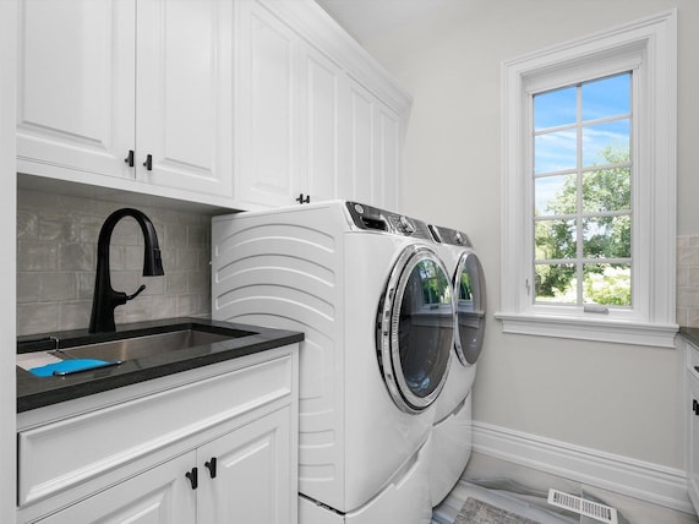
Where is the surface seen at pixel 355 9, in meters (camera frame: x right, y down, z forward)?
(0.05, -1.80, 2.61)

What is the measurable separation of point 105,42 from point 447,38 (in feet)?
7.25

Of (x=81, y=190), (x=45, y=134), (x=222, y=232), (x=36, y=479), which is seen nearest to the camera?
(x=36, y=479)

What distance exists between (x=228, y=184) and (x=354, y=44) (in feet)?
3.90

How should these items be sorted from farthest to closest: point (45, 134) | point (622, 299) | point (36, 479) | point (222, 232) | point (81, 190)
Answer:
point (622, 299)
point (222, 232)
point (81, 190)
point (45, 134)
point (36, 479)

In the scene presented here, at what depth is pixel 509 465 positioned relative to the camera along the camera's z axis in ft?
7.19

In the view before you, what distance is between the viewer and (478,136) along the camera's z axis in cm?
243

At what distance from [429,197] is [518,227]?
642 mm

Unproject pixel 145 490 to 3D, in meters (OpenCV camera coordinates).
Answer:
(-0.49, 0.55, 0.90)

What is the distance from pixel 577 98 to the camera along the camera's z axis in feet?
7.37

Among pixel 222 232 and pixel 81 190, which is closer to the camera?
pixel 81 190

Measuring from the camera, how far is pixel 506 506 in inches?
71.9

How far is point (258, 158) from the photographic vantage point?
1615 mm

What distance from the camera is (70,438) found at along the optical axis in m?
0.78

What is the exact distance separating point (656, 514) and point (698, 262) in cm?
126

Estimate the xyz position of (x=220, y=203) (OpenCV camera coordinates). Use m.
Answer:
(-0.51, -0.23, 1.48)

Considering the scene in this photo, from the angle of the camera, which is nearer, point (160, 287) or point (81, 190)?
point (81, 190)

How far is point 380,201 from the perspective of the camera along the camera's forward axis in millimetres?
2456

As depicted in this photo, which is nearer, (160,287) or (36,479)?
(36,479)

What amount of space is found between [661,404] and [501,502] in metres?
0.98

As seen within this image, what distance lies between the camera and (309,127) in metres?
1.87

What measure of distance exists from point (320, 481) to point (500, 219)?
183cm

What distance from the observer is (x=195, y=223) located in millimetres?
1822
